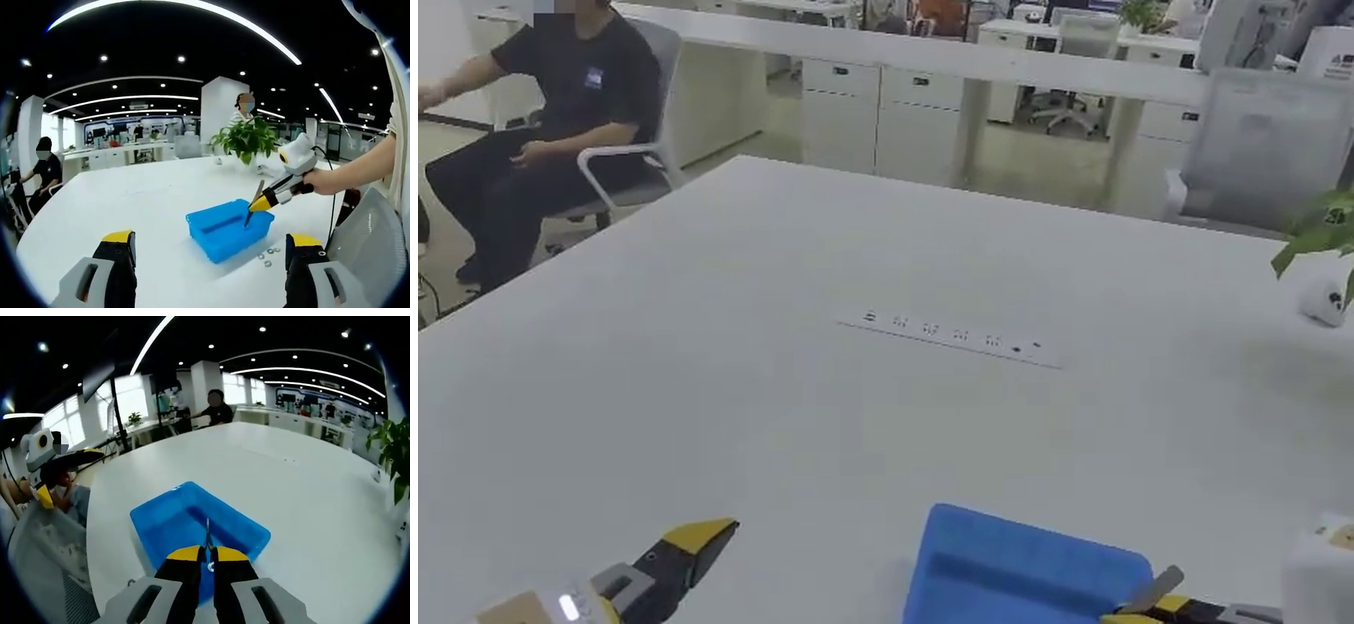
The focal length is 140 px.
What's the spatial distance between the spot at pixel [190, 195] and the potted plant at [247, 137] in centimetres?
40.1
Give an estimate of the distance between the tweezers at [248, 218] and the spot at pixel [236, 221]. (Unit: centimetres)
4.9
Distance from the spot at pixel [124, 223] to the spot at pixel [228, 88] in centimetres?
316.6
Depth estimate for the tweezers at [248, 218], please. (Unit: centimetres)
28.7
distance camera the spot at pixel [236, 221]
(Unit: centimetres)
32.4
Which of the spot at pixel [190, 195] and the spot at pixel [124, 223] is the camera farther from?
spot at pixel [190, 195]
